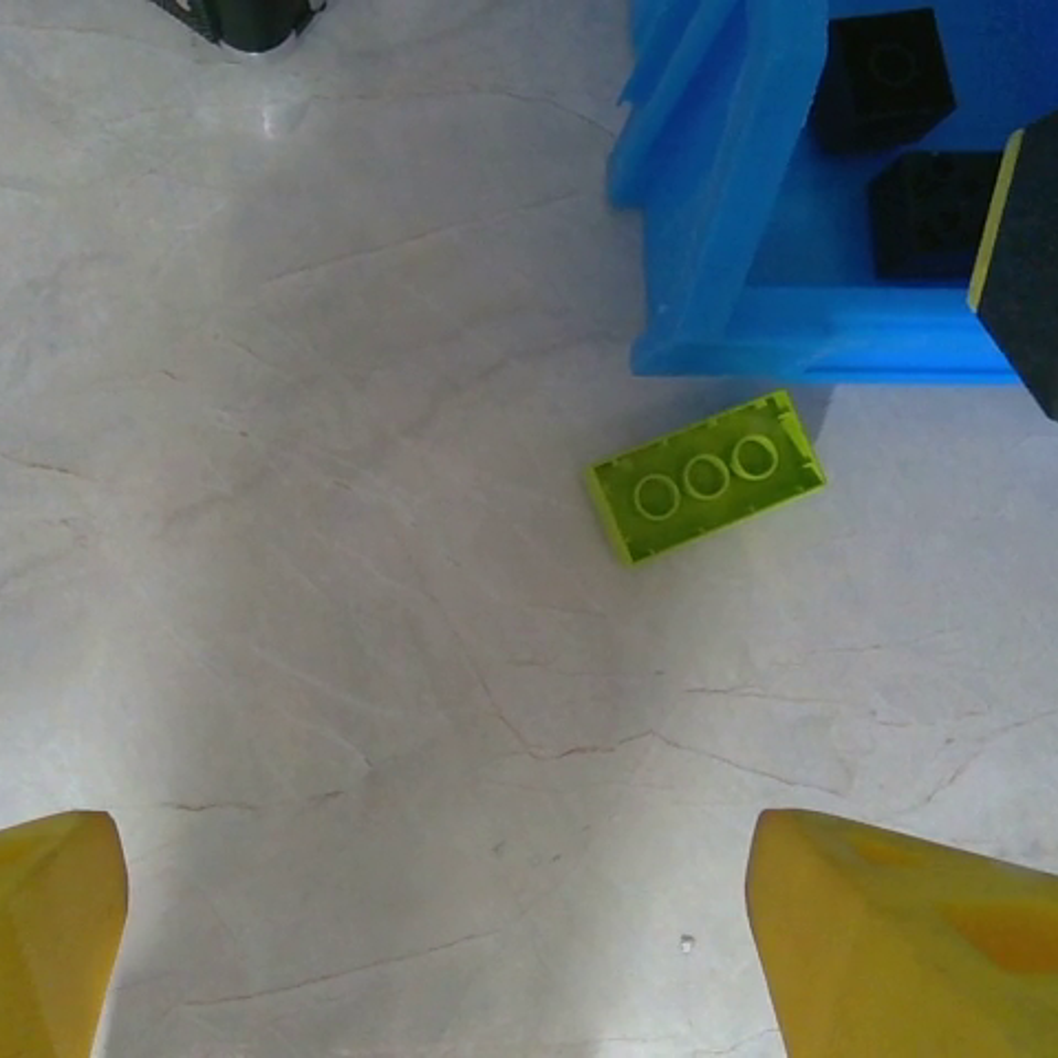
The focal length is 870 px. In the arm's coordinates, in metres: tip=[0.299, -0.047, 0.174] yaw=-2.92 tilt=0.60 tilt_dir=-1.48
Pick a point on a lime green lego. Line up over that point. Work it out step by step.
Lime green lego: at (737, 463)
Spot straight below the gripper: (381, 732)
Offset right in the picture ≈ 0.102 m
Offset up in the picture ≈ 0.075 m
Picture right, in the arm's axes = (cos(yaw), sin(yaw)) = (cos(-2.92), sin(-2.92)) = (-0.976, -0.220)
Picture up, in the arm's axes = (-sin(yaw), cos(yaw)) = (0.220, -0.976)
Move = offset right * picture right + offset up * picture up = 0.102 * (-0.976, -0.220) + 0.075 * (0.220, -0.976) = (-0.083, -0.096) m
Goal = tip + move = (0.299, -0.047) + (-0.083, -0.096) = (0.216, -0.143) m
Distance to move = sqrt((-0.083)^2 + (-0.096)^2) = 0.127 m
Lined up already (within 0.02 m)? 0.127 >= 0.02, so no
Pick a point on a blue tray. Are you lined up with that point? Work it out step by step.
Blue tray: at (785, 243)
Spot straight below the gripper: (381, 732)
Offset right in the picture ≈ 0.124 m
Offset up in the picture ≈ 0.146 m
Picture right, in the arm's axes = (cos(yaw), sin(yaw)) = (cos(-2.92), sin(-2.92)) = (-0.976, -0.220)
Picture up, in the arm's axes = (-sin(yaw), cos(yaw)) = (0.220, -0.976)
Move = offset right * picture right + offset up * picture up = 0.124 * (-0.976, -0.220) + 0.146 * (0.220, -0.976) = (-0.089, -0.170) m
Goal = tip + move = (0.299, -0.047) + (-0.089, -0.170) = (0.210, -0.217) m
Distance to move = sqrt((-0.089)^2 + (-0.170)^2) = 0.192 m
Lined up (within 0.02 m)? 0.192 >= 0.02, so no
